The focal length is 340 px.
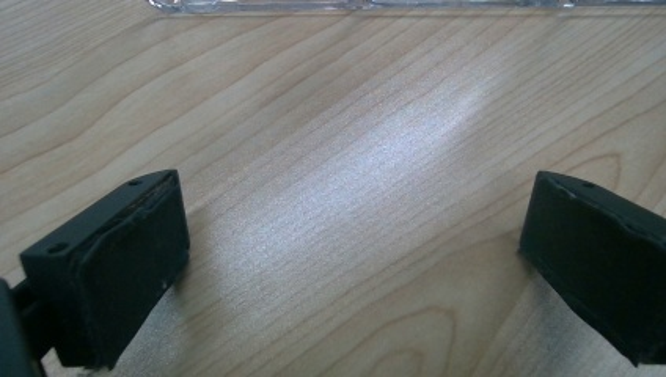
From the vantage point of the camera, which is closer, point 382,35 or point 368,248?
point 368,248

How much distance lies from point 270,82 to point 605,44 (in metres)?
0.126

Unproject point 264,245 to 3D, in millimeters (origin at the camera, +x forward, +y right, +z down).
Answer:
(96, -19, 16)

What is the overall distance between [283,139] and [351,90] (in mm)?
30

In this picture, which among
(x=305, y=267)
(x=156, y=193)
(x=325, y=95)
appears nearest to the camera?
(x=156, y=193)

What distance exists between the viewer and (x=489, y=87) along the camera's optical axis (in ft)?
0.391

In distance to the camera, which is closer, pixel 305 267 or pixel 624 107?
pixel 305 267

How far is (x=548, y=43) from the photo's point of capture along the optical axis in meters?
0.128

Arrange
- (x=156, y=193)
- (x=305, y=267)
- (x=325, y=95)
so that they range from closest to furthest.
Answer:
1. (x=156, y=193)
2. (x=305, y=267)
3. (x=325, y=95)

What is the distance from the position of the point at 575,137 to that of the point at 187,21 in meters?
0.145

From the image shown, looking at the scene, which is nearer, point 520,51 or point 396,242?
point 396,242

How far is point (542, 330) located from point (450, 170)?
0.050 meters

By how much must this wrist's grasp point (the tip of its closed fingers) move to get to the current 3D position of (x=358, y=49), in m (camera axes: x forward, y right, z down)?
(0.013, 0.000, -0.053)

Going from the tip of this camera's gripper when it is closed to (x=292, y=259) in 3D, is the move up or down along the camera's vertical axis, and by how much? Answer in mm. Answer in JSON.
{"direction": "down", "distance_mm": 18}

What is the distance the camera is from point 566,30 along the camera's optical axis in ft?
0.428

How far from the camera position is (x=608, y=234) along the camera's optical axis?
0.208ft

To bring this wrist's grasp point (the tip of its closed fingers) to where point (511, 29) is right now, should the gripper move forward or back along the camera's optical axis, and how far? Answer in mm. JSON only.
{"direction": "forward", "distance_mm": 19}

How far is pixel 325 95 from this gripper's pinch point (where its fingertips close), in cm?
3.6

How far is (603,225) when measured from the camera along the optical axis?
0.064m

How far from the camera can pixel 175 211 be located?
7.9 cm

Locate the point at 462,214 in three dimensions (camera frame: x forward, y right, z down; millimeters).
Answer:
(101, 38, 8)

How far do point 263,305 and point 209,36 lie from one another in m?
0.098

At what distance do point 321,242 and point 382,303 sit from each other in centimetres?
2.3

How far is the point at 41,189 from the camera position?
102 millimetres

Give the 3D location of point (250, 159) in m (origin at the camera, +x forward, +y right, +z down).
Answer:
(0.107, -0.026, -0.009)

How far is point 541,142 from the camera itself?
0.111 m

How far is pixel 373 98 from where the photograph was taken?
116 mm
